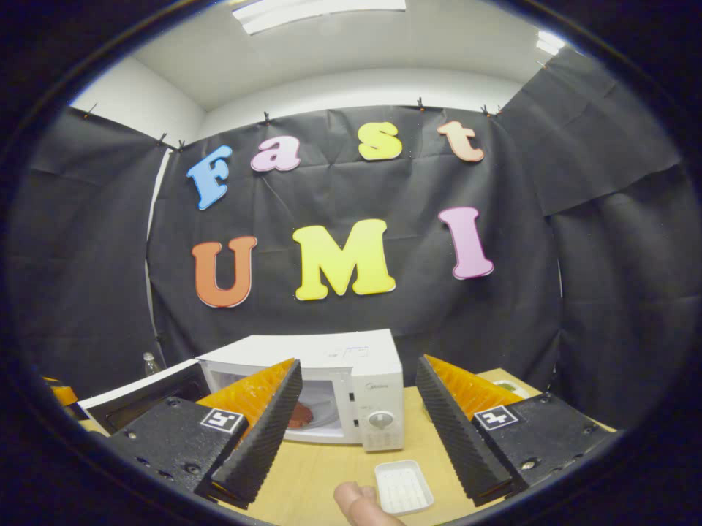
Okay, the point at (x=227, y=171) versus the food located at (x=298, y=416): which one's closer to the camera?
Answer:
When the point at (x=227, y=171) and the food located at (x=298, y=416) are compared by distance to the camera, the closer is the food located at (x=298, y=416).
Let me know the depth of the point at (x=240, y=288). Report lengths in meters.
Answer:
The depth of the point at (x=240, y=288) is 0.805 metres.
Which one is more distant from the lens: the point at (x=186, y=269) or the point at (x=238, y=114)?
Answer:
Ranking the point at (x=186, y=269) and the point at (x=238, y=114) by depth, the farther comes out as the point at (x=238, y=114).
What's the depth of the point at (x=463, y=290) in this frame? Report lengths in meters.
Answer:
Looking through the camera, the point at (x=463, y=290) is about 0.777 metres away.
